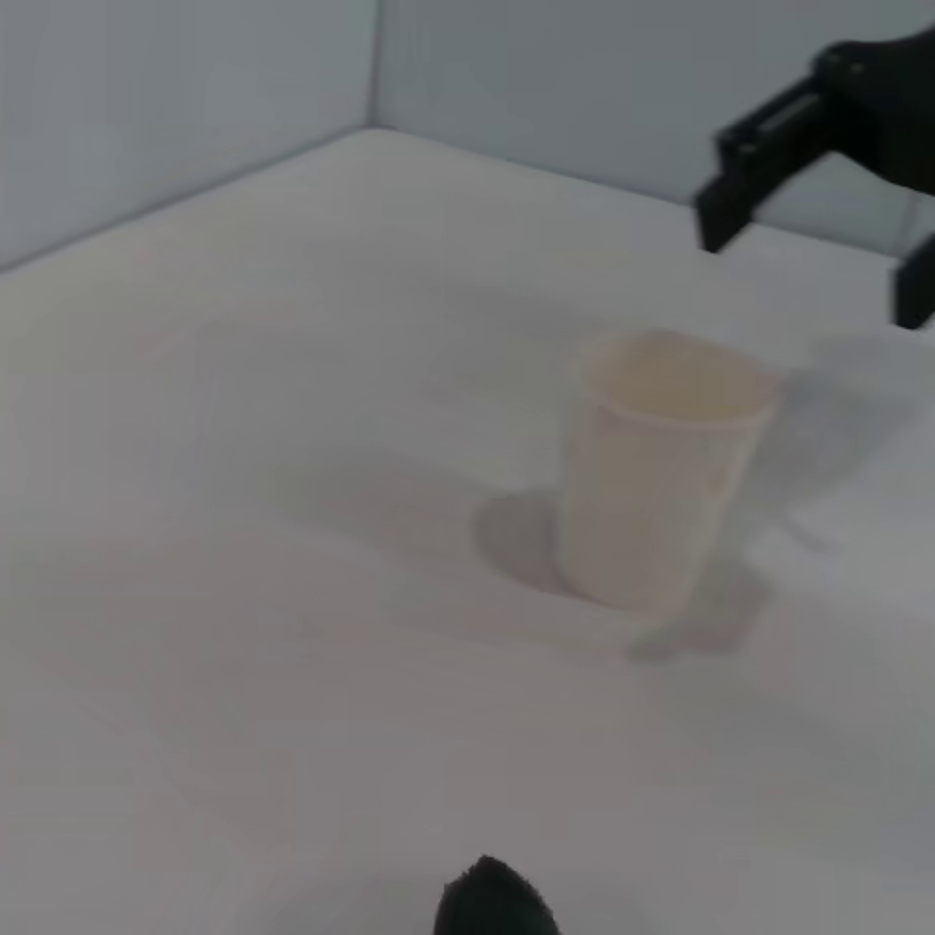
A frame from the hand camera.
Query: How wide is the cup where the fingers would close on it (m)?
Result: 0.06
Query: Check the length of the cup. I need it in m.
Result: 0.10
